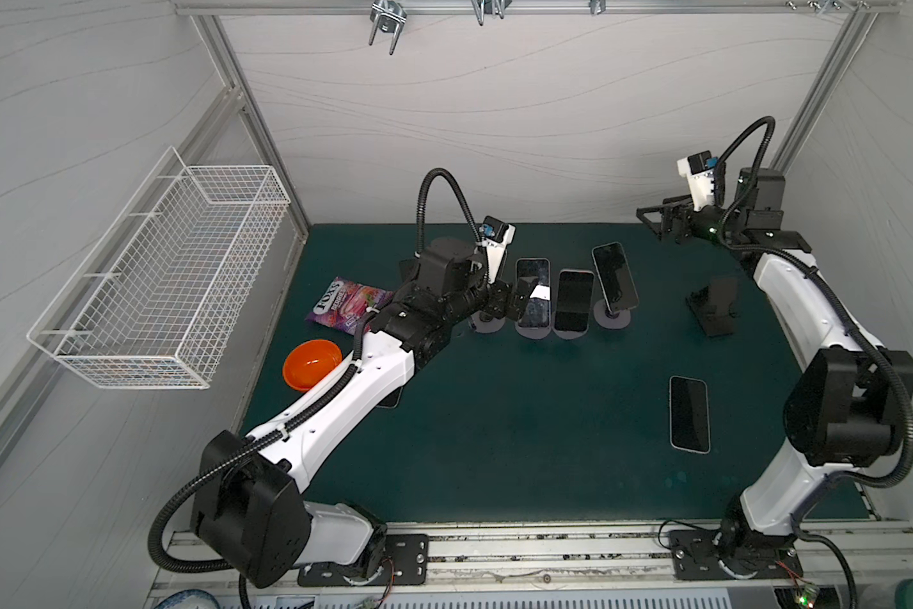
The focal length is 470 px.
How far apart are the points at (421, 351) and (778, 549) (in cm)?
58.1
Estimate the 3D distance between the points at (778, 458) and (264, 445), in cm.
59.9
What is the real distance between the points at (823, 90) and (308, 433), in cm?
111.2
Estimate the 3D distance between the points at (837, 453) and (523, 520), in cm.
49.6
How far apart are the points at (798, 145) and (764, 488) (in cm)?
78.7
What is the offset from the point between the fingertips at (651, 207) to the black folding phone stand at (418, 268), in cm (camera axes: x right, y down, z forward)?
-37.8, 11.5, -27.9
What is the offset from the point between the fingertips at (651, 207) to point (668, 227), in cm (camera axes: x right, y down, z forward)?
0.4, 4.5, -8.5
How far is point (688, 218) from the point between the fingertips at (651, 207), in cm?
10.5
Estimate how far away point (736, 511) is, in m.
0.690
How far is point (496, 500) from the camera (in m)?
0.812
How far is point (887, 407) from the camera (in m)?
0.485
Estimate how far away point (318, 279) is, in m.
1.113
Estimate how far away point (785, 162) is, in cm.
110.0
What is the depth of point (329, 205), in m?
1.221
